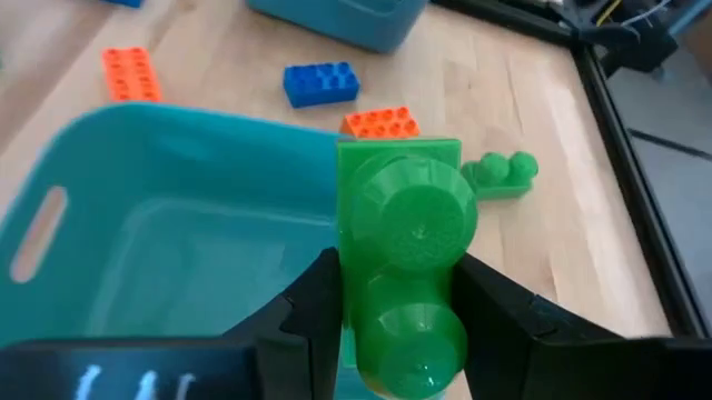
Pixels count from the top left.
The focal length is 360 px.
Along the viewing direction, how far away is the spot at (15,285)? Roughly is fine. Use a full sentence.
The range from the camera to the spot at (15,285) is 150 millimetres.
How much more distant from the viewpoint is the spot at (193,155) than the green block at (406,227)? Roughly is fine. Use a full sentence.
The spot at (193,155) sits deeper in the scene than the green block at (406,227), by 144 millimetres.
Of the spot at (3,278) and the spot at (495,171), which has the smaller depth? Use a full sentence.
Comparing the spot at (3,278) with the spot at (495,171), the nearer to the camera is the spot at (3,278).
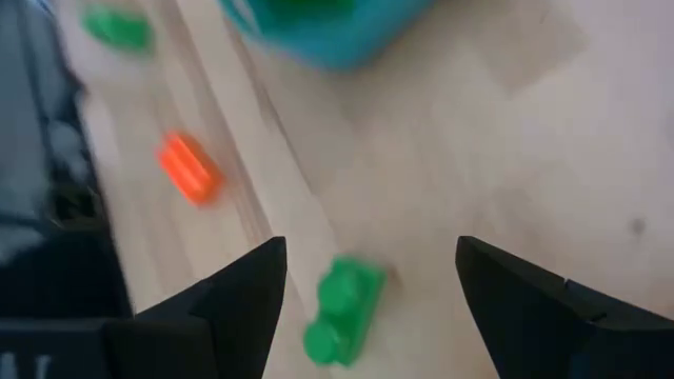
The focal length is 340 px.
Along the viewing direction, how far away is the green block at (342,310)? Roughly is fine. Use a full sentence.
The range from the camera to the green block at (342,310) is 199 millimetres.
How much more distant from the viewpoint is the spot at (85,86) than the spot at (423,243)? Roughly is fine. Use a full sentence.
The spot at (85,86) sits deeper in the scene than the spot at (423,243), by 200 millimetres.
Of the spot at (486,110) and the spot at (143,167), which has the smaller depth? Use a full sentence.
Comparing the spot at (486,110) with the spot at (143,167), the nearer to the camera is the spot at (486,110).
